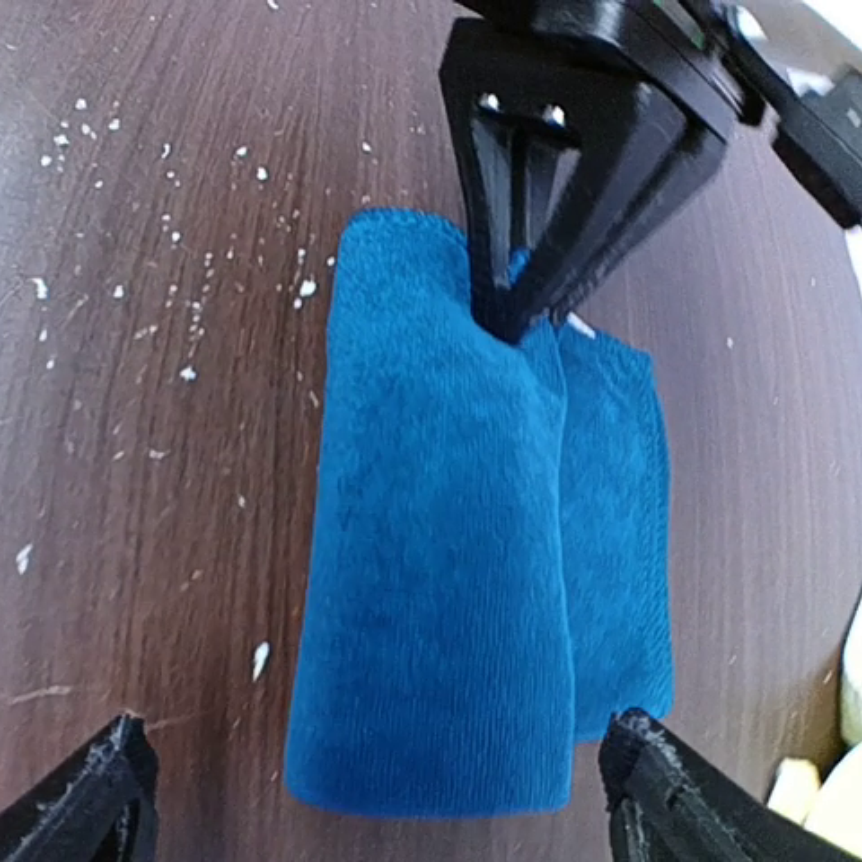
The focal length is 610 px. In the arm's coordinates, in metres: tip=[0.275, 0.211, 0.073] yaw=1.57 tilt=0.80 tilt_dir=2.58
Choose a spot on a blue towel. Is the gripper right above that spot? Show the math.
Blue towel: pixel (489, 618)
Going straight down, the gripper lands at: (336, 730)
Error right in the image: about 0.029 m
Error up in the image: about 0.021 m
Image right, in the arm's axes = (cos(yaw), sin(yaw)) = (cos(1.57), sin(1.57)) = (0.001, 1.000)
Image up, in the arm's axes = (-sin(yaw), cos(yaw)) = (-1.000, 0.001)
Move = error right * image right + error up * image up = 0.029 * (0.001, 1.000) + 0.021 * (-1.000, 0.001) = (-0.021, 0.029) m
Target = tip + move = (0.275, 0.211) + (-0.021, 0.029) = (0.254, 0.240) m
Distance to move = sqrt((-0.021)^2 + 0.029^2) = 0.036 m
Lined up (within 0.02 m)? 0.036 >= 0.02, so no
